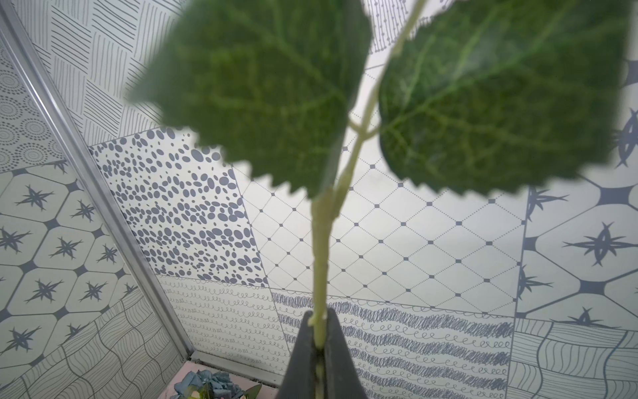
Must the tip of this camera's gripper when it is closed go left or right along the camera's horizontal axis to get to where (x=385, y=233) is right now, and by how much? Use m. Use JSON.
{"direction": "right", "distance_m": 0.104}

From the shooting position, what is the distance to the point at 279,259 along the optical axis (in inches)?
17.07

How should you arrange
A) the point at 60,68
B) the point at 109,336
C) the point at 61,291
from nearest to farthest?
the point at 60,68 → the point at 61,291 → the point at 109,336

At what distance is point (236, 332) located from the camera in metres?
0.583

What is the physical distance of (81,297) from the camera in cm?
50.2

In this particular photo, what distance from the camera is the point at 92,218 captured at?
52.7cm

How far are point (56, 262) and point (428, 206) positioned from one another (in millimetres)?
729

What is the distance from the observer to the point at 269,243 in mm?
426

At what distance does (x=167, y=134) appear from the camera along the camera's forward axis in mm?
415

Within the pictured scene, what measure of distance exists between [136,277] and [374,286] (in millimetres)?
623

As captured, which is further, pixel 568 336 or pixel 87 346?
pixel 87 346

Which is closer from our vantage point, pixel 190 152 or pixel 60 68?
pixel 190 152

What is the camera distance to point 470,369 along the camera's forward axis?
1.216 ft

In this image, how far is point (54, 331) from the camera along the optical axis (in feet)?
1.509

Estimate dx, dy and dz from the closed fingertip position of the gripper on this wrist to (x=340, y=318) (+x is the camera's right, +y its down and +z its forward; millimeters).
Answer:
(47, 173, 338)

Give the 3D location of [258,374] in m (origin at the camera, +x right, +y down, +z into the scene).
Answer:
(-0.153, 0.445, 0.592)

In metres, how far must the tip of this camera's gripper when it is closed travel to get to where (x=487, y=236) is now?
0.294

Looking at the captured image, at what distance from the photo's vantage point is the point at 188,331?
676mm

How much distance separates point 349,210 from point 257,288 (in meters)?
0.288

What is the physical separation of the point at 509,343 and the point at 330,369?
0.420 meters

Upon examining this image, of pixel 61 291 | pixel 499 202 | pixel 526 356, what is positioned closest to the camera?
pixel 499 202

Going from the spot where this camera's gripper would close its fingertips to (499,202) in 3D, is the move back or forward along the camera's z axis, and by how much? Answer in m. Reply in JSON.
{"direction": "forward", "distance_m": 0.175}

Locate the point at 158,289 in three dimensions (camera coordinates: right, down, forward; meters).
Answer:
(-0.445, 0.247, 0.627)

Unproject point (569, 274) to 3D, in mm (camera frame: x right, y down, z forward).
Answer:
(310, 91, 273)

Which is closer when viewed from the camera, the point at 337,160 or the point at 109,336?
the point at 337,160

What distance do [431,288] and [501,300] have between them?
0.288 ft

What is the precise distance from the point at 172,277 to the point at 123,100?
1.341ft
